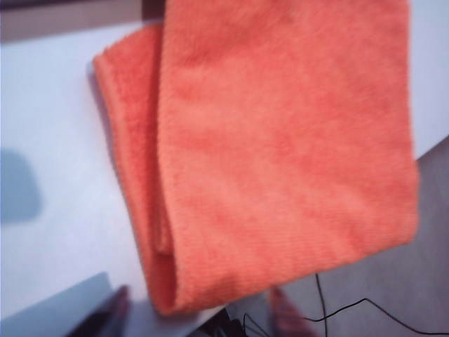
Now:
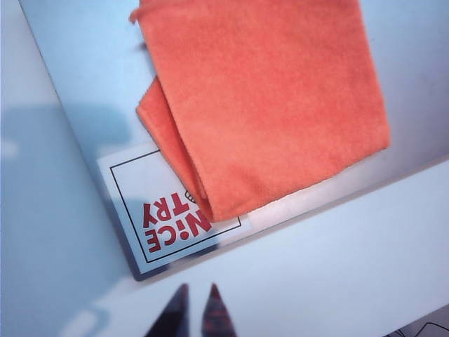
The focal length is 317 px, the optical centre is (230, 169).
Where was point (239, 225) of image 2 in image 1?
out of view
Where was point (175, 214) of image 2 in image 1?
out of view
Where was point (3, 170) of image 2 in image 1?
out of view
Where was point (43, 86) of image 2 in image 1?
out of view
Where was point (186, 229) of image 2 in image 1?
out of view
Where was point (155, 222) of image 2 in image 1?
out of view
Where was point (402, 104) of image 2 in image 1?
out of view
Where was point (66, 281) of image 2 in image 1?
out of view
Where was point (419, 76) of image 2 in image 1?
out of view
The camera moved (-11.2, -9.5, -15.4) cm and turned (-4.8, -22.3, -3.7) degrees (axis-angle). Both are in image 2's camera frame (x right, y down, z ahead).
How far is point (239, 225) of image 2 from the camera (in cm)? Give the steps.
Same point in image 1: out of view, so can't triangulate
Estimated depth ≈ 25.1 cm
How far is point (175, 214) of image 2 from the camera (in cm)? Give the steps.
Same point in image 1: out of view, so can't triangulate
Estimated depth ≈ 24.4 cm
